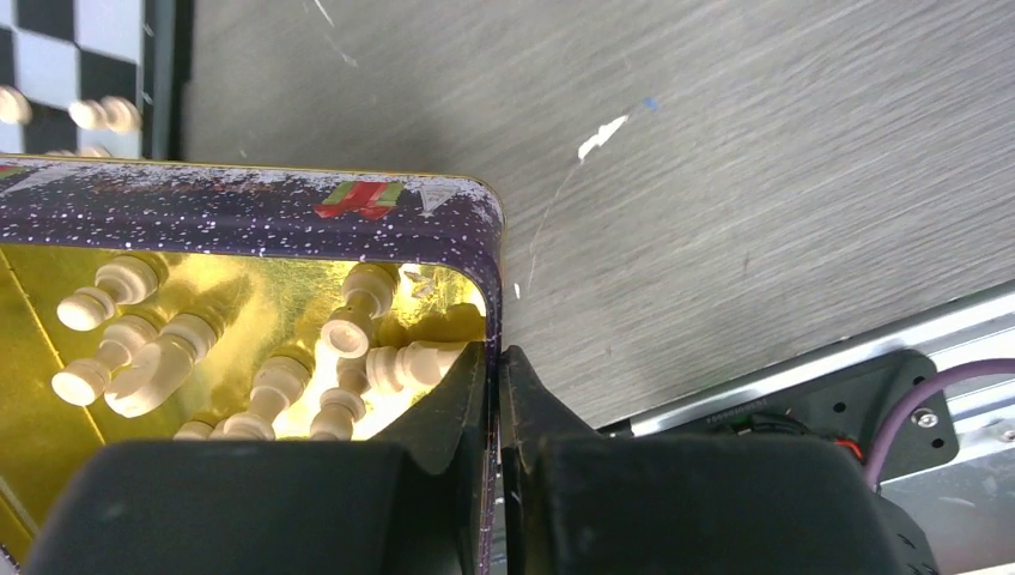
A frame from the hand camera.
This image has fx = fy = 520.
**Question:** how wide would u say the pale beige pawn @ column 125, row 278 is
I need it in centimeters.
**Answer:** 1.2 cm

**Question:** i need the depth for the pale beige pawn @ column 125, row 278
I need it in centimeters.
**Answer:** 16.4 cm

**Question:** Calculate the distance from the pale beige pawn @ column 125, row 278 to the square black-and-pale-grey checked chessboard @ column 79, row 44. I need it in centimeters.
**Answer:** 16.8 cm

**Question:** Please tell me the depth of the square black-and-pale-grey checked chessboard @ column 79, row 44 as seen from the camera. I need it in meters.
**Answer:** 0.250 m

